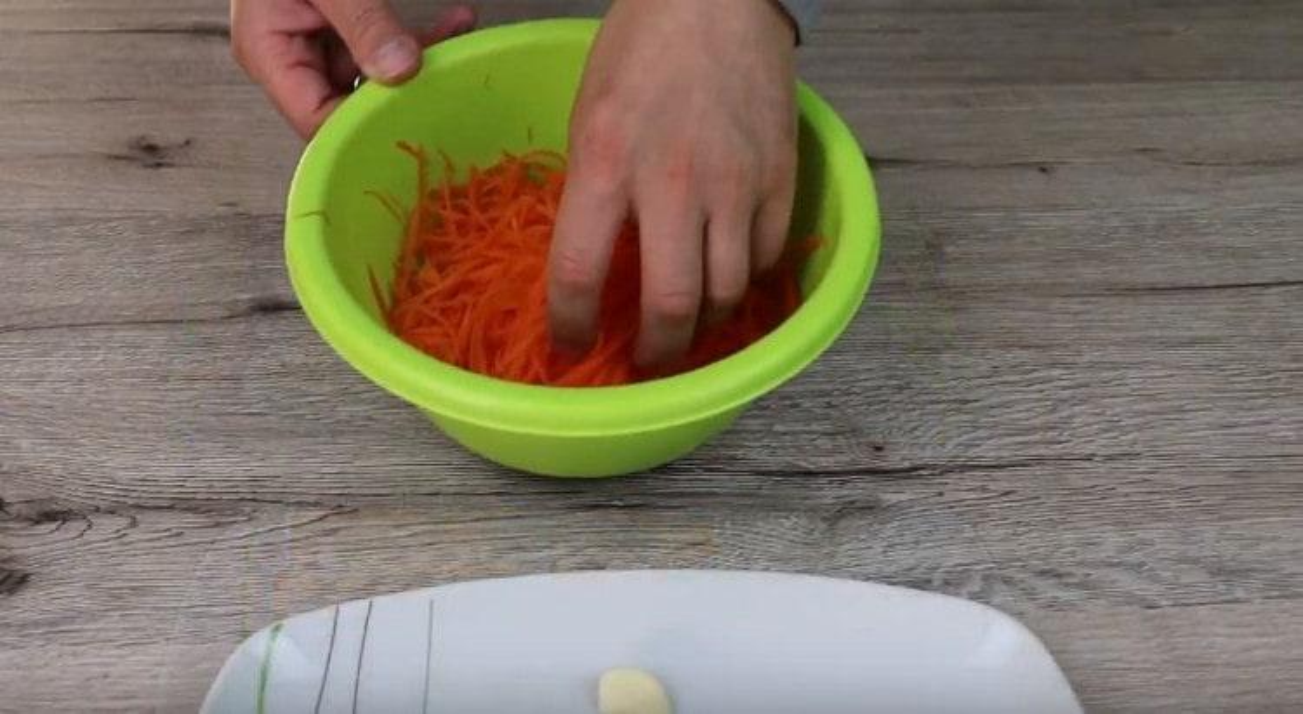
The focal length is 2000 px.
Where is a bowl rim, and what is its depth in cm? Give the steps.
Pixel: (572, 400)
Edges: (291, 264), (859, 306)
Size in pixels = √((859 − 291)² + (306 − 264)²) = 570 px
Actual size ≈ 22.8 cm
Depth = focal length × actual size / size in pixels = 2000 × 22.8 / 570 = 80.0 cm
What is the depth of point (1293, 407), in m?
0.950
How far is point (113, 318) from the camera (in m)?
0.968
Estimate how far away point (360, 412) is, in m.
0.929
